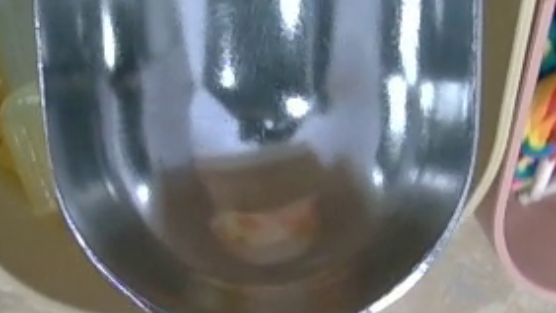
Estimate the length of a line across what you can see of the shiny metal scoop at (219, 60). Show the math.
Actual size: about 6.7 cm
Endpoints: (42, 60), (478, 60)
Size in the image = 478 - 42 = 436 px
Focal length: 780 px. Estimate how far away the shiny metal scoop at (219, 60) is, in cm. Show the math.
Distance from the camera = focal length * actual size / size in the image = 780 * 6.7 / 436 = 12.0 cm
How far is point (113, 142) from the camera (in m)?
0.12
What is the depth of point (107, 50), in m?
0.12
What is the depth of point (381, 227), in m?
0.13
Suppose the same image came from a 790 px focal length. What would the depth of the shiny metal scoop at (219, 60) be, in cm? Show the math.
Distance from the camera = focal length * actual size / size in the image = 790 * 6.7 / 436 = 12.1 cm
